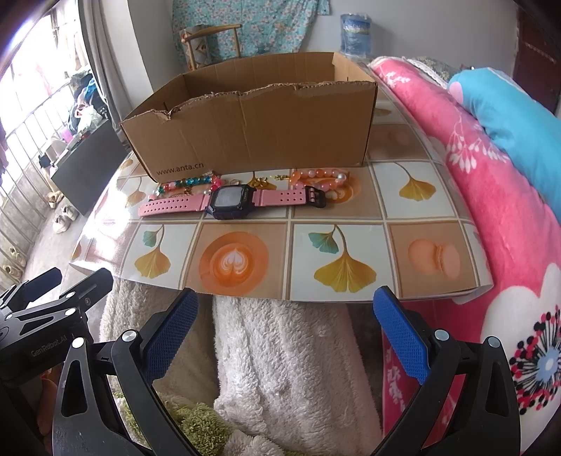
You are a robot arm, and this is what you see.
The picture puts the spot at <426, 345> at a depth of 6.1 cm.
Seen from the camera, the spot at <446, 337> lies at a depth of 6.1 cm.
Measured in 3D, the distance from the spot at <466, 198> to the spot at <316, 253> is 22.8 cm.
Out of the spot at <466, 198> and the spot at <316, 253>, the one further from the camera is the spot at <466, 198>.
